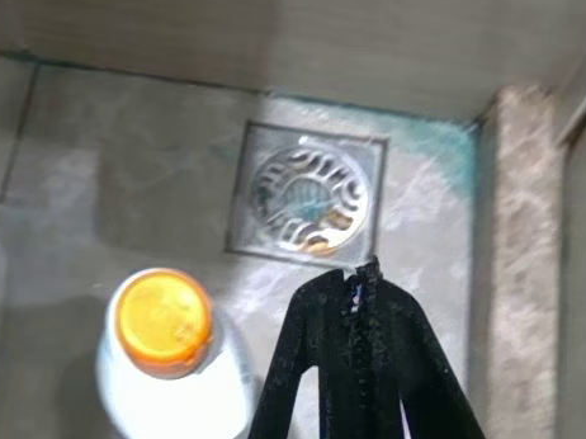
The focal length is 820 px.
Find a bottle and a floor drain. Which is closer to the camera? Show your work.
Bottle: pixel (173, 382), depth ≈ 27.6 cm
Floor drain: pixel (310, 193), depth ≈ 57.9 cm
Depths: 27.6 < 57.9
Answer: bottle
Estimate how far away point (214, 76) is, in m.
0.587
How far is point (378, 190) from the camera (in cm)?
58.2
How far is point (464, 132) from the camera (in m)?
0.599
